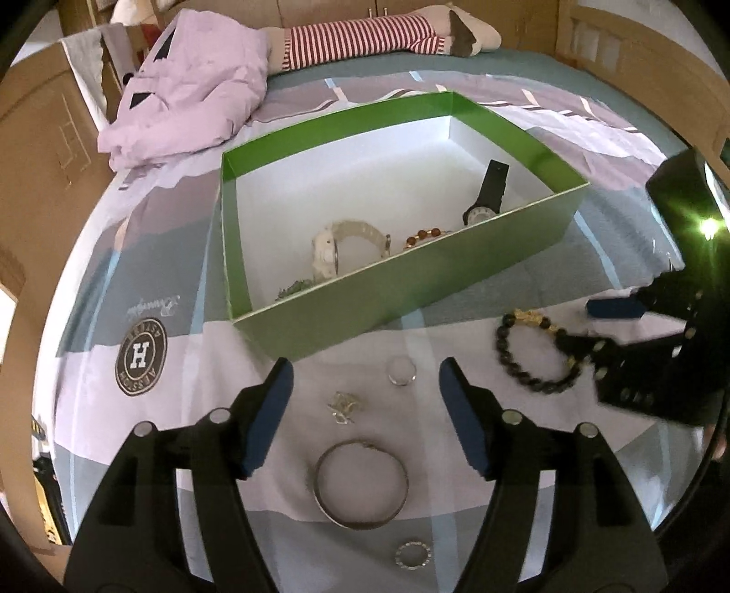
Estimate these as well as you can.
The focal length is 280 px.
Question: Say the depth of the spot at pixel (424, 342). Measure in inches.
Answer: 7.5

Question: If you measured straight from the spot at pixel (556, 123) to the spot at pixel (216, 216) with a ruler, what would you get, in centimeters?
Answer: 58.0

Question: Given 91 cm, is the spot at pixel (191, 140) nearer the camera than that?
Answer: yes

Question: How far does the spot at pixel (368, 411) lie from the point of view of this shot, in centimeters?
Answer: 16.9

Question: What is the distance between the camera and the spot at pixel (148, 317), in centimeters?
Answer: 22.7

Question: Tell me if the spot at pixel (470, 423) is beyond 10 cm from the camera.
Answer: no

